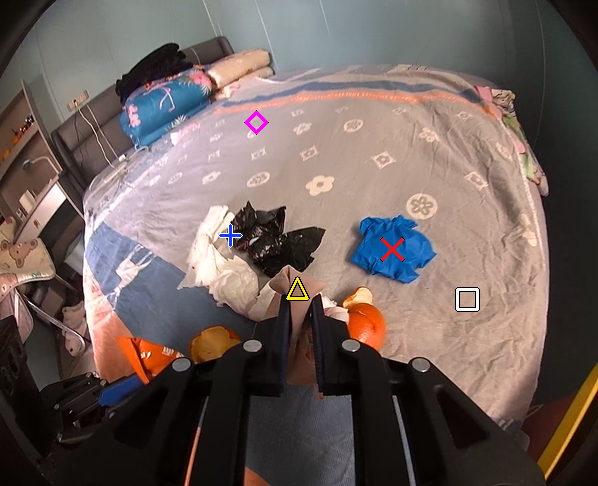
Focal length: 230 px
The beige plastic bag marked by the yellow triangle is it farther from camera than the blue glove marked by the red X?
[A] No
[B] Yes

[A]

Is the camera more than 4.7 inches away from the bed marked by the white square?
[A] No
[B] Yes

[B]

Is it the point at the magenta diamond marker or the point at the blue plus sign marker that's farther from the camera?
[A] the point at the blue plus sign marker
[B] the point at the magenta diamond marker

[B]

